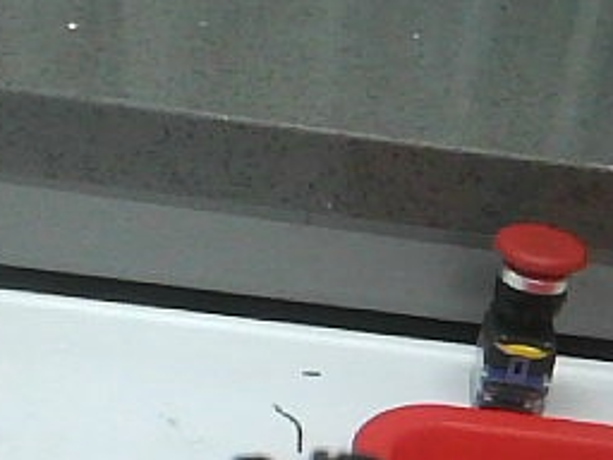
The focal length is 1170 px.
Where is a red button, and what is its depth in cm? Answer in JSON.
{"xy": [539, 252], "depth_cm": 47.0}
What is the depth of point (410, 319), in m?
0.560
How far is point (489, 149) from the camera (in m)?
0.516
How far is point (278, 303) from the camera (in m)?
0.557
